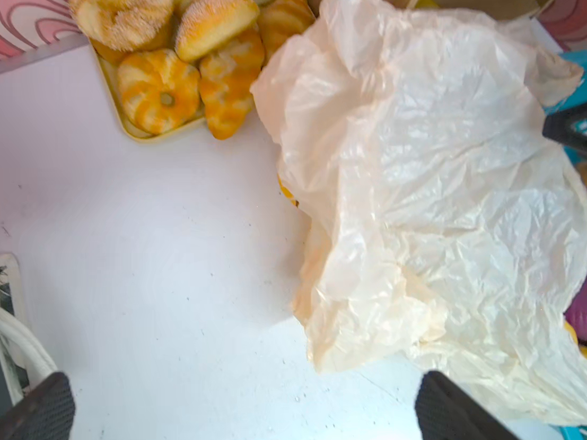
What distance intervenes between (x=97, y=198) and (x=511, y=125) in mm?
420

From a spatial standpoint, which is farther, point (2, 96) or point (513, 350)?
point (2, 96)

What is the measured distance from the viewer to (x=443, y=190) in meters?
0.300

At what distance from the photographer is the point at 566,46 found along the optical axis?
2.062 ft

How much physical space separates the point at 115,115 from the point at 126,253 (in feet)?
0.570

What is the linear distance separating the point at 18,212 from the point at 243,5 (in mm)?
357

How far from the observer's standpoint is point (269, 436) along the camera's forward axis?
0.377 metres

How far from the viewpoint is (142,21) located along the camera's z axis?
1.270 ft

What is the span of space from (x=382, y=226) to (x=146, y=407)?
0.289 metres

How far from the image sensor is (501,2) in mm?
557

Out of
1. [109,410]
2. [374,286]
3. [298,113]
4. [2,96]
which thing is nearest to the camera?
[374,286]

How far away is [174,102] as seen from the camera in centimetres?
43.8

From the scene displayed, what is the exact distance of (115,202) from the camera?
0.405 metres

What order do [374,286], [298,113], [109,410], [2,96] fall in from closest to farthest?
[374,286] → [298,113] → [109,410] → [2,96]

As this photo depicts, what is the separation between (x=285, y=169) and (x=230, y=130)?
172mm

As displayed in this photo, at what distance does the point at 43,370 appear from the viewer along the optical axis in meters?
0.280

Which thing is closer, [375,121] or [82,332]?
[375,121]

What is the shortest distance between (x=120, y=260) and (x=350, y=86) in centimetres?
30.3

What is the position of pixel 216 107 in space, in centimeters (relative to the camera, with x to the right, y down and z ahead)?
(-9.4, -12.9, 41.5)

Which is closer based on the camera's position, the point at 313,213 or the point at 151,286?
the point at 313,213

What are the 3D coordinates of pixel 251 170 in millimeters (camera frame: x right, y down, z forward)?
(-56, -60, 445)

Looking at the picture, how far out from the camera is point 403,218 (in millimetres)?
301

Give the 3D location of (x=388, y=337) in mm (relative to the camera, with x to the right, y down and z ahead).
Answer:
(64, 77, 270)
